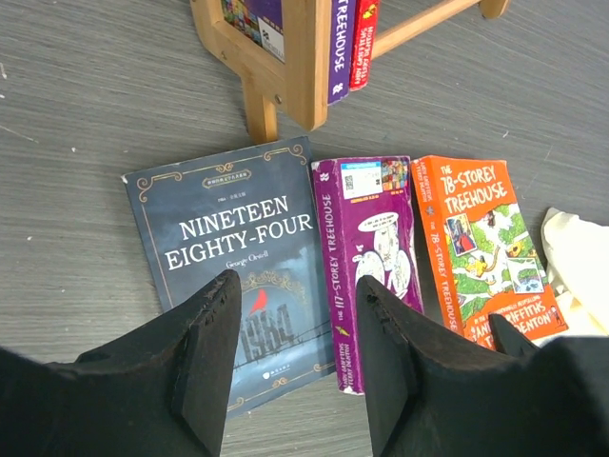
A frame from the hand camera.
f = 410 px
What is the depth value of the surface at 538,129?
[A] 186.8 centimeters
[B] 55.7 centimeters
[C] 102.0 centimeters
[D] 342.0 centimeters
[B]
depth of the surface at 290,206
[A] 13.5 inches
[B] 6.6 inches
[A]
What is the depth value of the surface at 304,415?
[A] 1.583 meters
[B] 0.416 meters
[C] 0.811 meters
[B]
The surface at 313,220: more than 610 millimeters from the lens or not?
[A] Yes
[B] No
[B]
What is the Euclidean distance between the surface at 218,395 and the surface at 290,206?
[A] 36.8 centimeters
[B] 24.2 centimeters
[B]
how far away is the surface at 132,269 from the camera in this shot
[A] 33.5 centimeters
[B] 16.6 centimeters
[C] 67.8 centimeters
[A]
